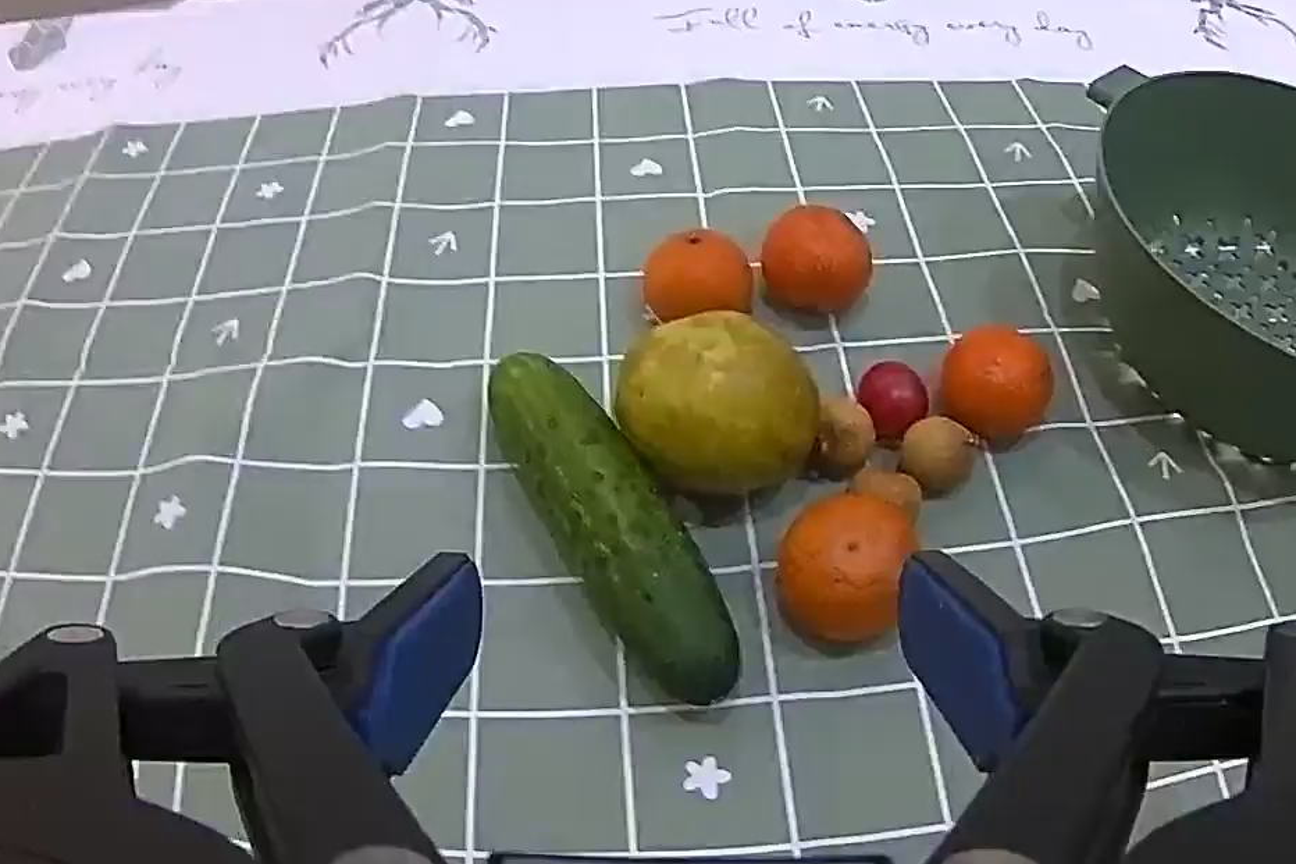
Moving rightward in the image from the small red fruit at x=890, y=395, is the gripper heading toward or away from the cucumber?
away from
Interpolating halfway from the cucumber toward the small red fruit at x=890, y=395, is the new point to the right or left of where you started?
right
